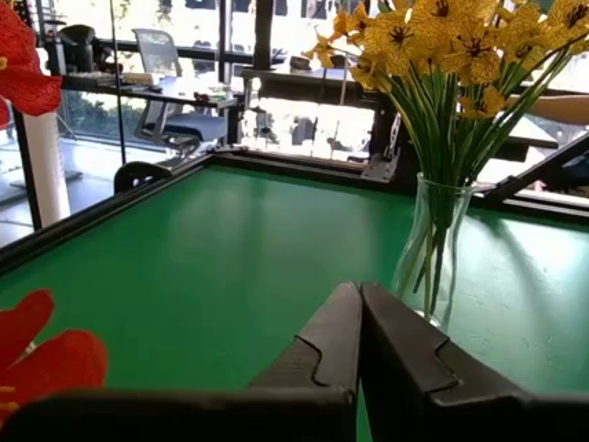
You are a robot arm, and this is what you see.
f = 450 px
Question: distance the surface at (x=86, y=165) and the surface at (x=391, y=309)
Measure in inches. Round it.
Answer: 159 in.

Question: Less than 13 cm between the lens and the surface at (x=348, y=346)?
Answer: Yes.

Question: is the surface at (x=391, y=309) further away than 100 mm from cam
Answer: No.

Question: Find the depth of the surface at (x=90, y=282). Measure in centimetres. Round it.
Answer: 46 cm.

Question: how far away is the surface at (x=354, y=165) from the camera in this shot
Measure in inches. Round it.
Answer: 35 in.

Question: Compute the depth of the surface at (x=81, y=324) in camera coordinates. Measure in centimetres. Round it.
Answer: 40 cm.

